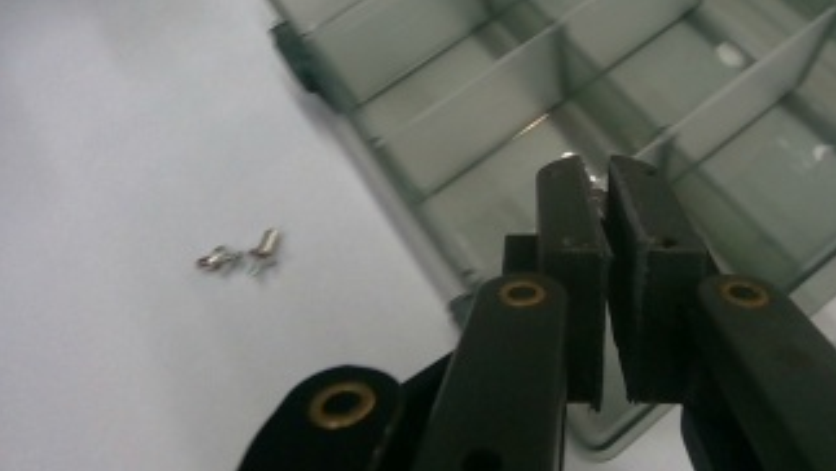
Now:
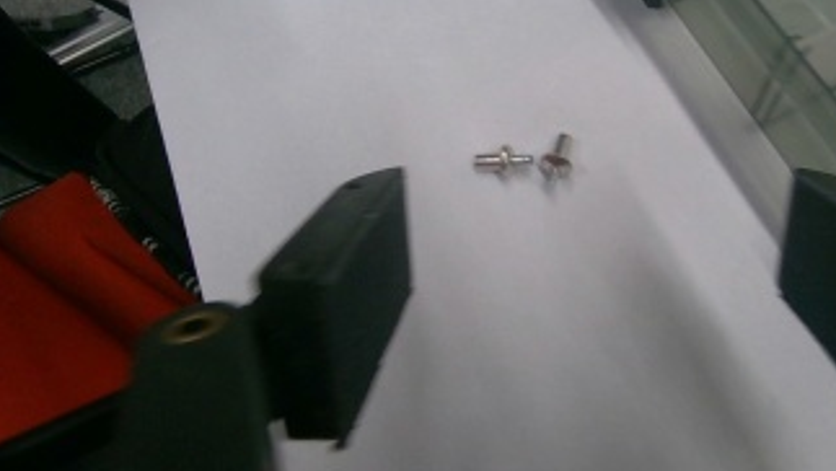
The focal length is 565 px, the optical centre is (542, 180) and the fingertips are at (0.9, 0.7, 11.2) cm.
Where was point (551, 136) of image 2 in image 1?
[260, 233]
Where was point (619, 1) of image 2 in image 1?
[320, 110]
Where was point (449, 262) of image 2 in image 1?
[178, 351]
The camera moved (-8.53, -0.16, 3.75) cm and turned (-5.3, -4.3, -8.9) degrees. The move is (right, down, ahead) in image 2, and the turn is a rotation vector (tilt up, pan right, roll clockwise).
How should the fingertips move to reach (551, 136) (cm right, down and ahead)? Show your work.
Match in image 1: (260, 233)
Lens distortion: small
Without the rotation = (260, 233) rotated by (5.3, 4.3, 8.9) degrees = (311, 140)
Disparity in x = 311 - 551 = -240 px
Pixels from centre = 311 - 542 = -231 px
Depth = (focal length * move right - pixels from centre * move ahead) / disparity = (565 * (-8.53) - (-231) * 3.75) / (-240) = (-4819.45 - (-866.25)) / (-240) = -3953.2 / (-240) = 16.5 cm
Right of the camera = (x - centre x) * depth / focal length = (551 - 542) * 16.5 / 565 = 0.3 cm
Down from the camera = (y - centre y) * depth / focal length = (136 - 180) * 16.5 / 565 = -1.3 cm
From the fingertips = (right, down, depth) - fingertips = (0.3, -1.3, 16.5) - (0.9, 0.7, 11.2) = (-0.6, -2.0, 5.3) cm
Between the fingers? no
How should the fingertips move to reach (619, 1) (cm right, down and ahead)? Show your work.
Match in image 1: (320, 110)
Lens distortion: small
Without the rotation = (320, 110) rotated by (5.3, 4.3, 8.9) degrees = (381, 29)
Disparity in x = 381 - 619 = -238 px
Pixels from centre = 381 - 542 = -161 px
Depth = (focal length * move right - pixels from centre * move ahead) / disparity = (565 * (-8.53) - (-161) * 3.75) / (-238) = (-4819.45 - (-603.75)) / (-238) = -4215.7 / (-238) = 17.7 cm
Right of the camera = (x - centre x) * depth / focal length = (619 - 542) * 17.7 / 565 = 2.4 cm
Down from the camera = (y - centre y) * depth / focal length = (1 - 180) * 17.7 / 565 = -5.6 cm
From the fingertips = (right, down, depth) - fingertips = (2.4, -5.6, 17.7) - (0.9, 0.7, 11.2) = (1.5, -6.3, 6.5) cm
Between the fingers? no
